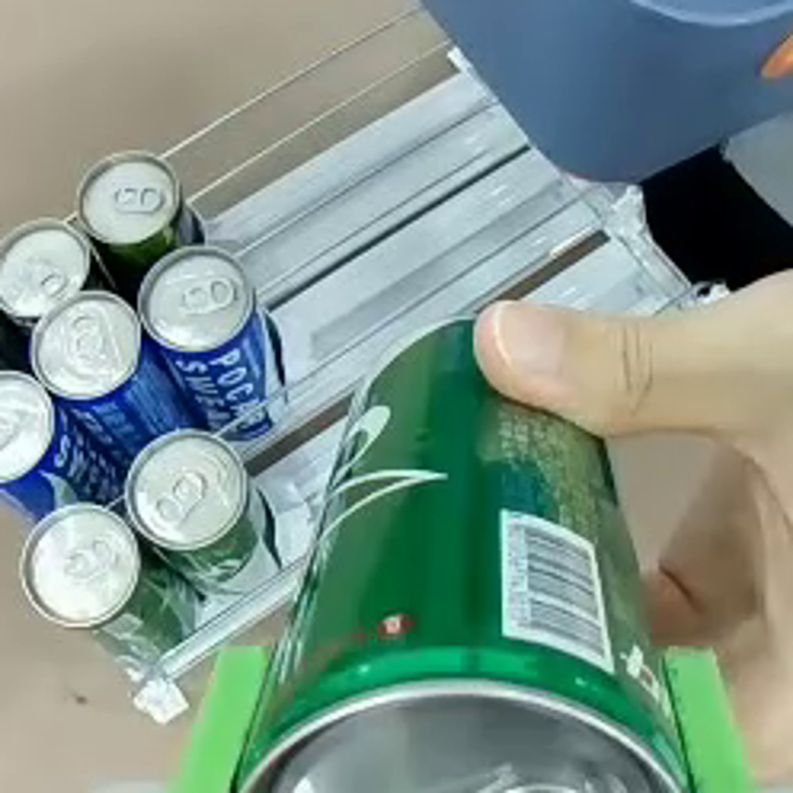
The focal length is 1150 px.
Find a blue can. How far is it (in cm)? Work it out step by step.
Pixel: (203, 314)
Opposite edges: (170, 368), (266, 317)
Apparent span = √((266 - 170)² + (368 - 317)²) = 109 px
Actual span ≈ 4.9 cm
Depth = focal length · actual span / apparent span = 1150 · 4.9 / 109 = 51.7 cm
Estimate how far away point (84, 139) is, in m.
0.692
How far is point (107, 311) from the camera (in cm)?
49.6
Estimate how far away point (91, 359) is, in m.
0.489
